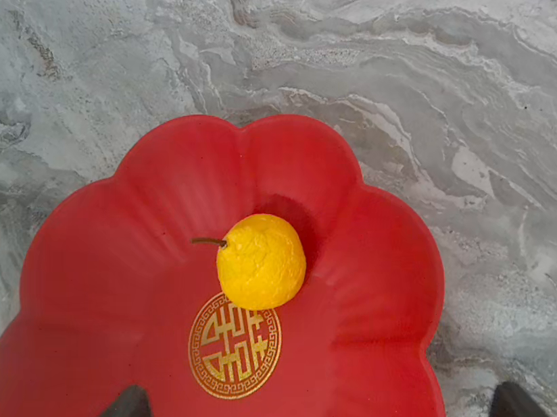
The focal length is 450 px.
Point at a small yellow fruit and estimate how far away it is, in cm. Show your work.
Pixel: (259, 258)
Endpoints: (217, 268), (304, 255)
Span in the image = √((304 − 217)² + (268 − 255)²) = 88 px
Actual span ≈ 5.0 cm
Depth = focal length × actual span / span in the image = 450 × 5.0 / 88 = 25.6 cm
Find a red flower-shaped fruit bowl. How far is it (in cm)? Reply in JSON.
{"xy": [295, 396], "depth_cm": 26.0}
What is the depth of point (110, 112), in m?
0.383
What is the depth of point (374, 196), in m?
0.253
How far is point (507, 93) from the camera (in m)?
0.321
